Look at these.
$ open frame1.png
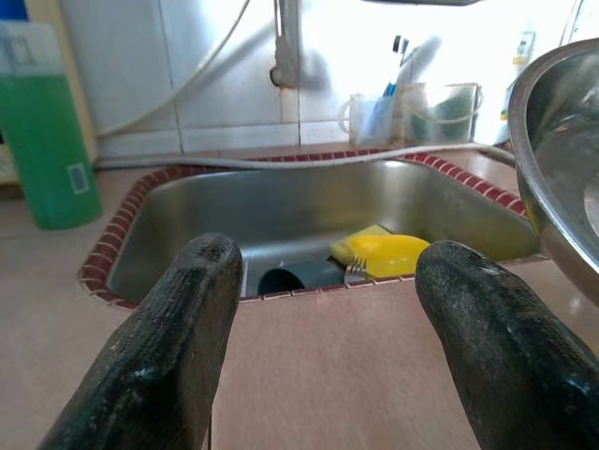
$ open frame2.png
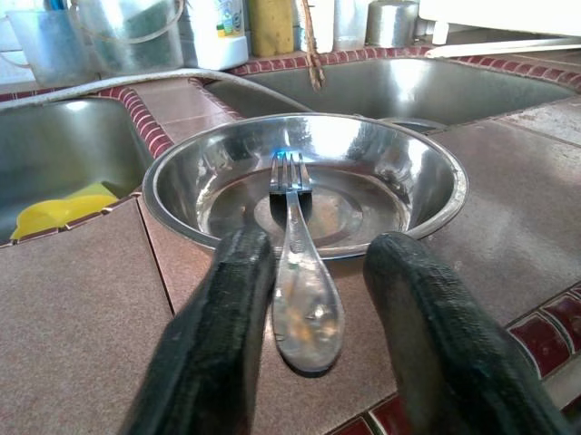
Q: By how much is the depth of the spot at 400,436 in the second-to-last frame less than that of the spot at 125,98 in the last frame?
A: 0.248 m
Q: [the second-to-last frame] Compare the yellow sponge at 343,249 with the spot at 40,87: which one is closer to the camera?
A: The spot at 40,87
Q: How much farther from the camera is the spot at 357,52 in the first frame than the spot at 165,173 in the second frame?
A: 0.413 m
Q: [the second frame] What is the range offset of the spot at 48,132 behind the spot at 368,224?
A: 0.249 m
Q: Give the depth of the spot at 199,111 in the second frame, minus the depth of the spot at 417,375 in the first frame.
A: 0.154 m
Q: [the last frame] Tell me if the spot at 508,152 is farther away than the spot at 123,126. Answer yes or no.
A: No
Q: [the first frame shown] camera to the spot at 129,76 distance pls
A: 0.537 m
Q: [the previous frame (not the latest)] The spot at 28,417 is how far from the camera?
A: 0.173 m
